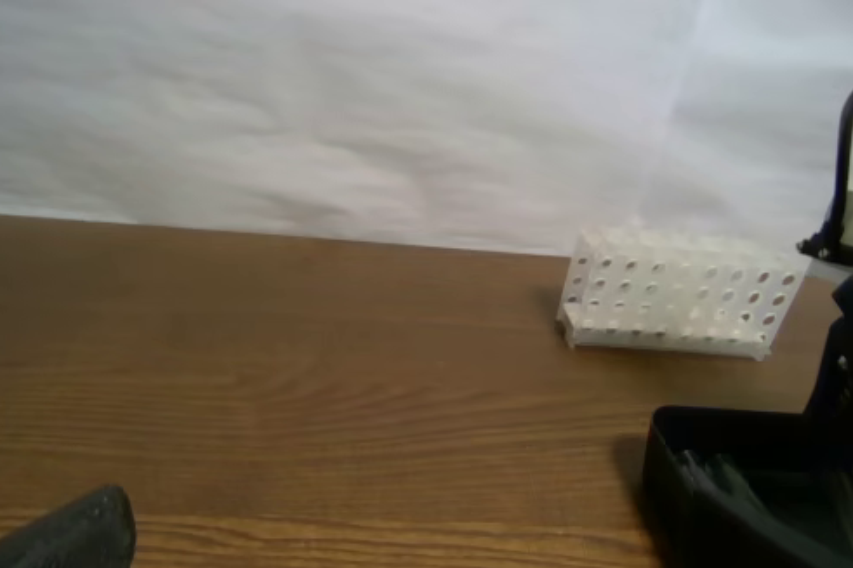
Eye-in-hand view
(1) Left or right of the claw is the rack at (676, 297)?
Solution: From what I can see, right.
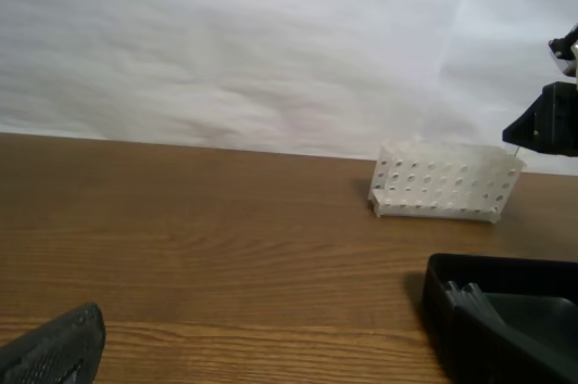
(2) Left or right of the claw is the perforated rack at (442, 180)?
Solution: From what I can see, right.
